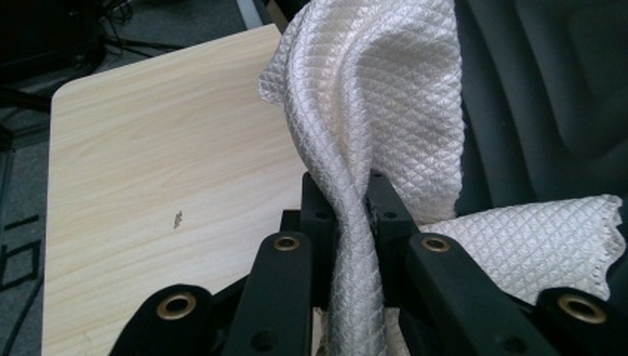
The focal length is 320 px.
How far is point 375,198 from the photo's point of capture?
92 mm

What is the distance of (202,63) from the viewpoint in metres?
0.372

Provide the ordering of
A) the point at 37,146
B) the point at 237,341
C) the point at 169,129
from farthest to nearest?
the point at 37,146 → the point at 169,129 → the point at 237,341

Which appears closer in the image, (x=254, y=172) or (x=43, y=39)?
(x=254, y=172)

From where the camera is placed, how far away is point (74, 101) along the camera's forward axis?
0.352 metres

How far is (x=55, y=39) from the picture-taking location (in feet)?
3.879

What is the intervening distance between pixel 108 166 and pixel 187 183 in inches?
3.30

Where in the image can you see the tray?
(550, 97)

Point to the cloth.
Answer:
[371,111]

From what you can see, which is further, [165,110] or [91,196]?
[165,110]

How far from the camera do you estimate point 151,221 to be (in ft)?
0.908

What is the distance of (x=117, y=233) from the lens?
0.273m

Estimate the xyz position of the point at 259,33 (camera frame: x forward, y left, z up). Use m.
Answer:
(0.393, 0.066, 0.177)

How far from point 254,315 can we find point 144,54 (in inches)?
60.87

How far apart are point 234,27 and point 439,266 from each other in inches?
59.97

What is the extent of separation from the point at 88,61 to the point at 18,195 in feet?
1.944

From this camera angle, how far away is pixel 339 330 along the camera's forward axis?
74 millimetres

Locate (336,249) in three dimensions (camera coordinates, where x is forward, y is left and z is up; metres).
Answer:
(0.085, -0.006, -0.019)

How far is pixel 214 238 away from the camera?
267 millimetres
